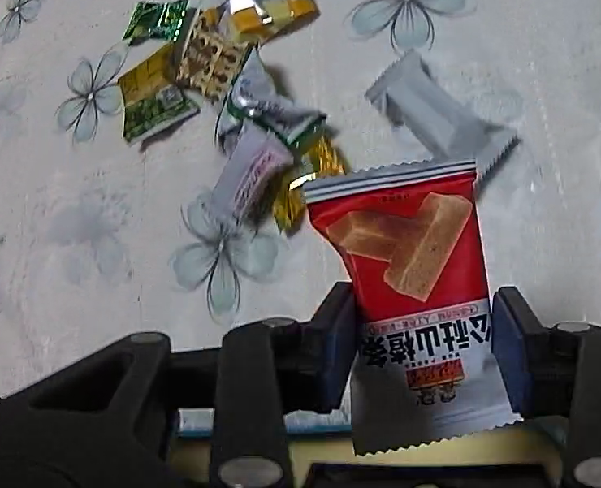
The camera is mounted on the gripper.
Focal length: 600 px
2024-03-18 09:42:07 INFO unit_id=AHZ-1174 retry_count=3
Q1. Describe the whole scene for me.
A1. A black gripper holds a red and white snack packet over a pale surface printed with flowers. Several small wrapped items in green, gold, brown, white and purple lie in a loose group at the upper left. A plain silvery-white packet lies by itself at the upper right.

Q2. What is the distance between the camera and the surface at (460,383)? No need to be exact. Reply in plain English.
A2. About 144 millimetres from the camera.

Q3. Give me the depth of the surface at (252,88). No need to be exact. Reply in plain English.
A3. Its depth is about 332 millimetres.

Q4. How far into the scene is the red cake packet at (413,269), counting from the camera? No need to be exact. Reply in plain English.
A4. 145 millimetres, roughly.

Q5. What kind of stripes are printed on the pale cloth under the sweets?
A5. The cloth isn't striped; it has a pattern of blue-grey flowers.

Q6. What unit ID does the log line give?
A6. The unit ID is AHZ-1174.

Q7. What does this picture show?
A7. It shows a black gripper holding a red and white snack packet above a flowery surface scattered with small wrapped items.

